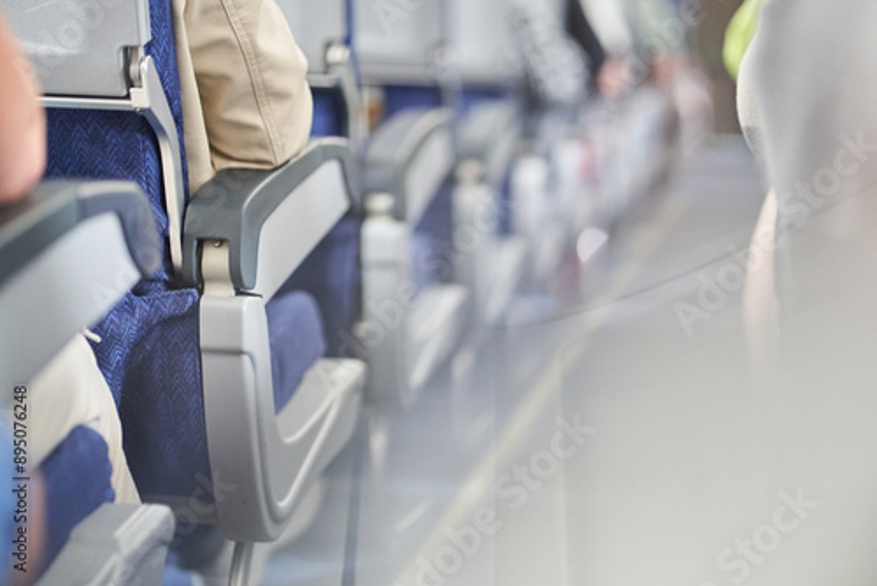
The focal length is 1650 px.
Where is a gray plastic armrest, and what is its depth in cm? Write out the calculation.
Position in the image: (262, 206)
Endpoints: (183, 262), (351, 160)
Size in pixels = √((351 − 183)² + (262 − 160)²) = 197 px
Physical size ≈ 27.0 cm
Distance = focal length × physical size / size in pixels = 1650 × 27.0 / 197 = 226.1 cm
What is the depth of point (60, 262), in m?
1.814
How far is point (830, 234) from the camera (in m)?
2.168
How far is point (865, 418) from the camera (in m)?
2.172
